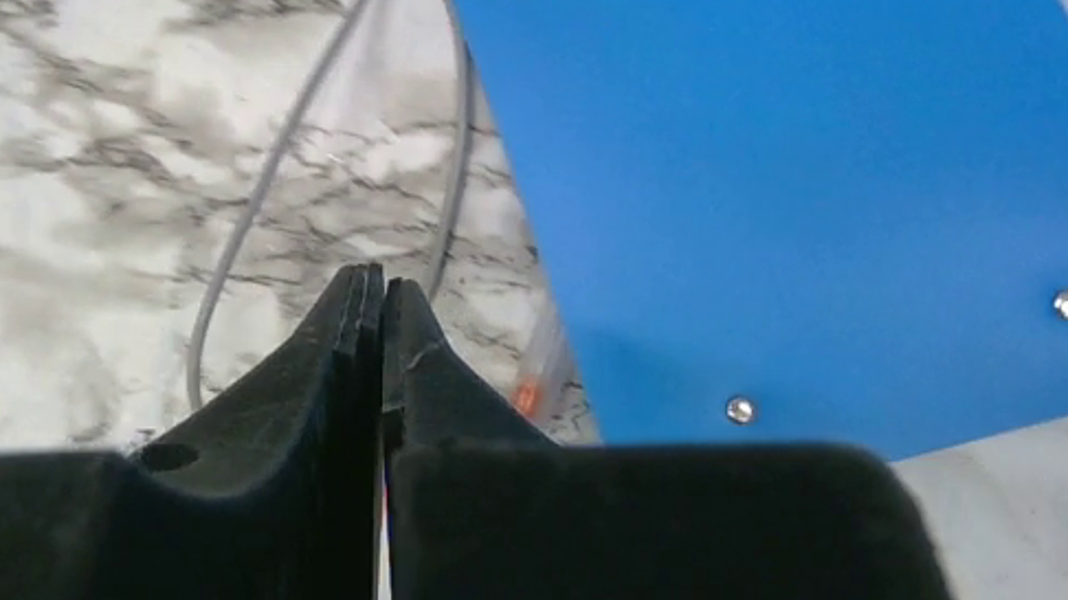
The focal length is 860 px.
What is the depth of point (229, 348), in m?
0.307
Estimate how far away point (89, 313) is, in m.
0.323
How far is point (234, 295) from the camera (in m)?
0.308
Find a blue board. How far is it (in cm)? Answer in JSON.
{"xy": [803, 104], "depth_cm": 25.1}
